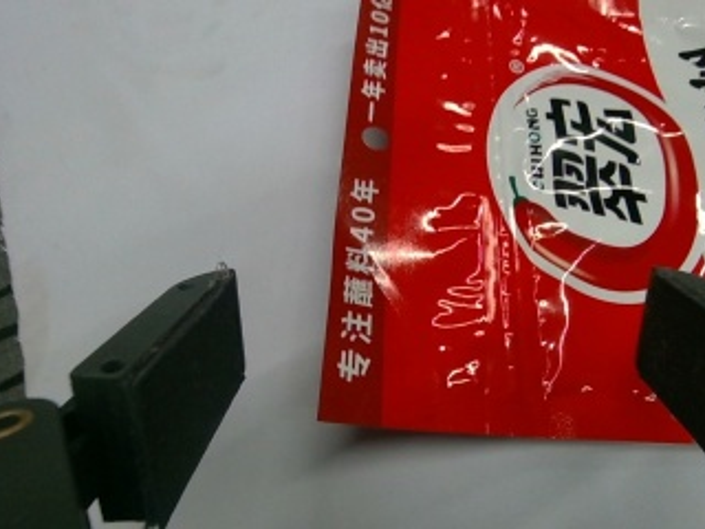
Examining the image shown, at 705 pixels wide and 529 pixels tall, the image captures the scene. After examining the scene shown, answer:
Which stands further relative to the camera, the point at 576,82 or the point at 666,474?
the point at 576,82

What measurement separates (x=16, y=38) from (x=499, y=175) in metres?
0.21

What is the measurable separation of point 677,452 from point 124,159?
18.2cm

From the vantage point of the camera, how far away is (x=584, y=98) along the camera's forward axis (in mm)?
151

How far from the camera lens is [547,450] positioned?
0.11 meters

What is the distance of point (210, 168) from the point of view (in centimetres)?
16.1

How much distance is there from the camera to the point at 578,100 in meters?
0.15

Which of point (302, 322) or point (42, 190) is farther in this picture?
point (42, 190)

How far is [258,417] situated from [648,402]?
0.10 m

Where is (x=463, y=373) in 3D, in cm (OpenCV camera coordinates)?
(2.7, 2.6, 11.4)

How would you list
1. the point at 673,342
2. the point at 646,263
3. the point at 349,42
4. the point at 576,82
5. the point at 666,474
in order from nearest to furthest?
the point at 673,342 < the point at 666,474 < the point at 646,263 < the point at 576,82 < the point at 349,42

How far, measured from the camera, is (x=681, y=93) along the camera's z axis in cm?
14.9

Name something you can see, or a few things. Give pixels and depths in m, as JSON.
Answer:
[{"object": "pouch", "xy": [582, 221], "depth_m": 0.131}]

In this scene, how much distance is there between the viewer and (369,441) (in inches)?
4.46

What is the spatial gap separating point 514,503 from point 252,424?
6.4 centimetres

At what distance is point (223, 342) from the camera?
88 millimetres

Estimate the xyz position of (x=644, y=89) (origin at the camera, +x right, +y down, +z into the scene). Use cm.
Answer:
(9.7, -5.9, 15.2)

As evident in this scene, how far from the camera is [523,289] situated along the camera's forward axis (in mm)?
122
